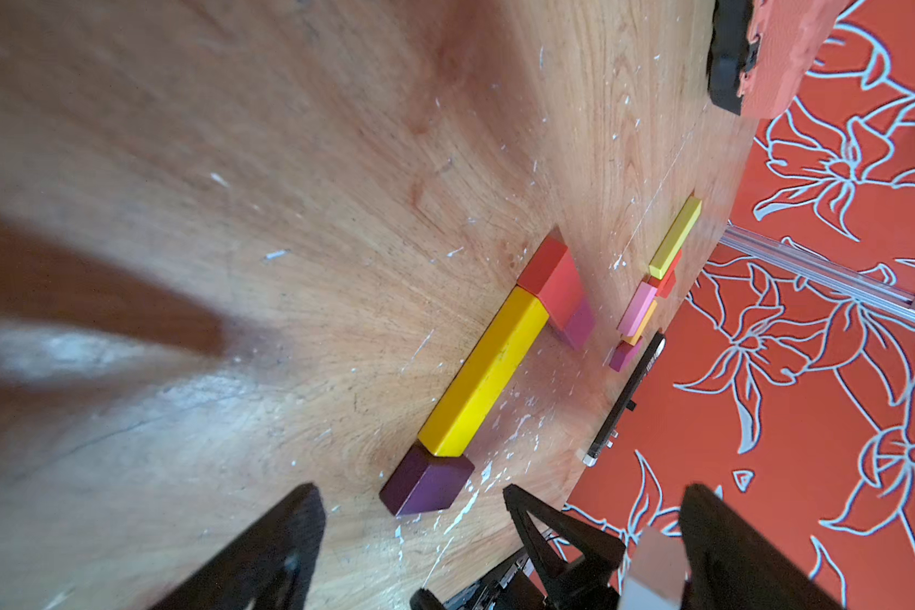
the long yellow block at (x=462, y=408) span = 0.09 meters
